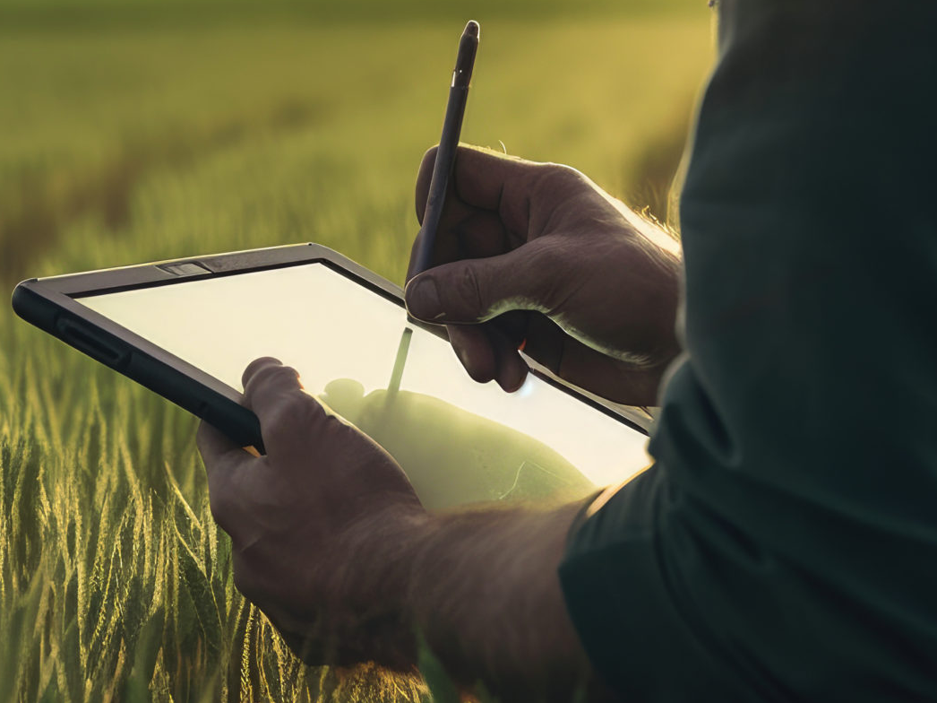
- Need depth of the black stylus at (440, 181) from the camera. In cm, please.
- Roughly 60.7 cm.
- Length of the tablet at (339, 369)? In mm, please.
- Roughly 242 mm.
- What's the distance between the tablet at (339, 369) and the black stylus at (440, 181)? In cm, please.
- Roughly 8.3 cm.
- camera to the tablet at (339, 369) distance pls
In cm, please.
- Roughly 62.4 cm.
